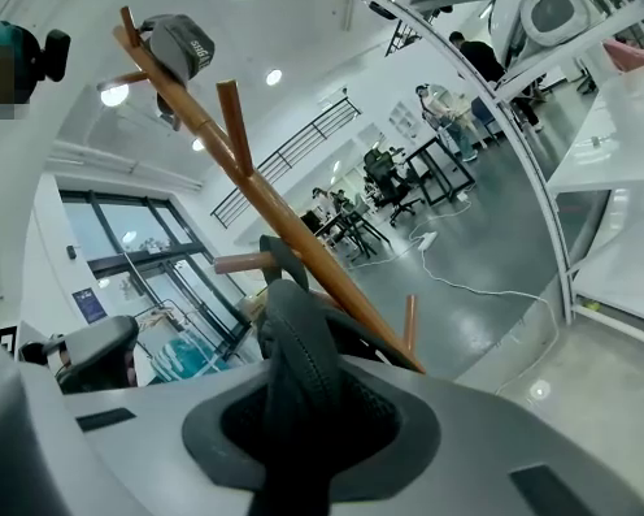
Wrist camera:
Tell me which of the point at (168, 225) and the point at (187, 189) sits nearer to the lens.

The point at (168, 225)

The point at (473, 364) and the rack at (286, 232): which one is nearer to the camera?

The rack at (286, 232)

